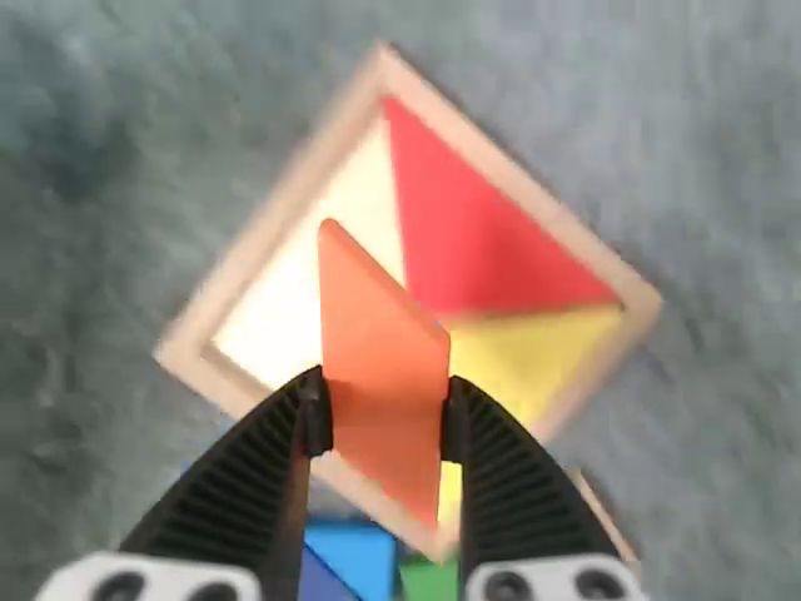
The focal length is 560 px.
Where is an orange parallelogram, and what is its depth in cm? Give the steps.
Position in the image: (382, 357)
Edge pixels: (321, 370), (448, 375)
Apparent size = √((448 − 321)² + (375 − 370)²) = 127 px
Real size ≈ 2.8 cm
Distance from the camera = focal length × real size / apparent size = 560 × 2.8 / 127 = 12.3 cm
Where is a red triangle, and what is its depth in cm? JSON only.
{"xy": [482, 239], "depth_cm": 18.0}
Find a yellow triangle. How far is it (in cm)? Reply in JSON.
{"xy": [538, 357], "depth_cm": 19.3}
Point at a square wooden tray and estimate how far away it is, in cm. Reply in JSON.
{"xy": [269, 228], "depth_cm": 17.8}
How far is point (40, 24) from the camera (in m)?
0.173
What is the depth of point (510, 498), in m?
0.091
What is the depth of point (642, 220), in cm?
19.0
